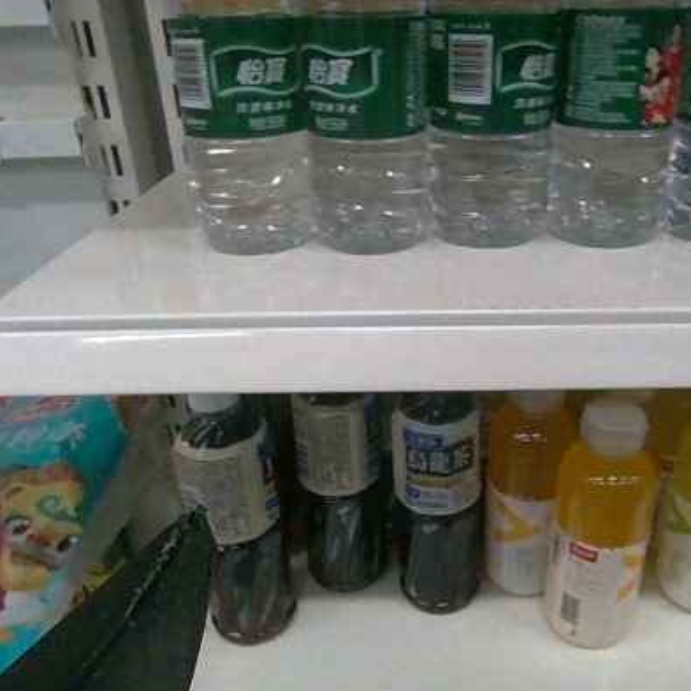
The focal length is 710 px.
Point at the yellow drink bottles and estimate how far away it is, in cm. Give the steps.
Location: (603, 516)
Endpoints: (554, 515), (649, 532)
Apparent size = √((649 - 554)² + (532 - 515)²) = 97 px
Actual size ≈ 6.3 cm
Distance = focal length × actual size / apparent size = 710 × 6.3 / 97 = 46.1 cm
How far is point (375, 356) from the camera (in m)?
0.312
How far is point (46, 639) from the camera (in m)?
0.073
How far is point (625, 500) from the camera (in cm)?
44.8
